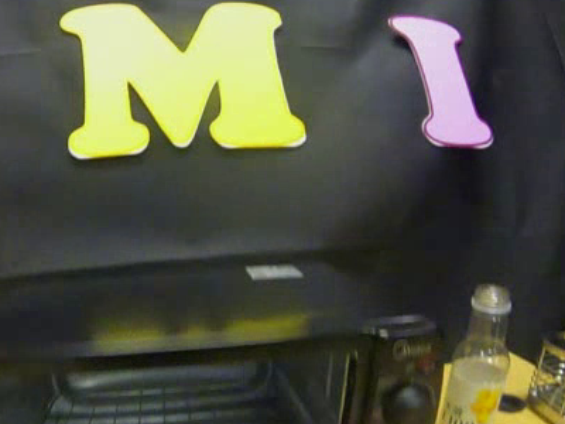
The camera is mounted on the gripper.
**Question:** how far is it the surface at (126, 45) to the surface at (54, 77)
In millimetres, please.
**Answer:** Best guess: 112 mm.

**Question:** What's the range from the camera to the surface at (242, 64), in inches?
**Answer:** Around 24.7 in.

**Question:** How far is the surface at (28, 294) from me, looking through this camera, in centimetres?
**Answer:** 48.3 cm from the camera.

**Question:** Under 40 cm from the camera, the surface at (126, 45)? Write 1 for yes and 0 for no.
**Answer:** 0

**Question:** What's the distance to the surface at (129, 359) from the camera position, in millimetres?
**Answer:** Depth: 205 mm.

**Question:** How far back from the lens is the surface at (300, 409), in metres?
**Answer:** The depth is 0.322 m.

